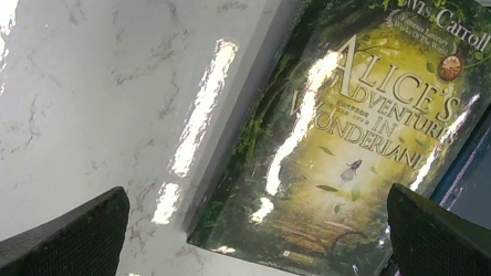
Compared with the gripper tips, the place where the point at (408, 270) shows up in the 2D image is lower.
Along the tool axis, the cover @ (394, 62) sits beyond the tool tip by 12 cm.
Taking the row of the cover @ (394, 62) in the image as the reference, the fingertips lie below it.
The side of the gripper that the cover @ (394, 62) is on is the right.
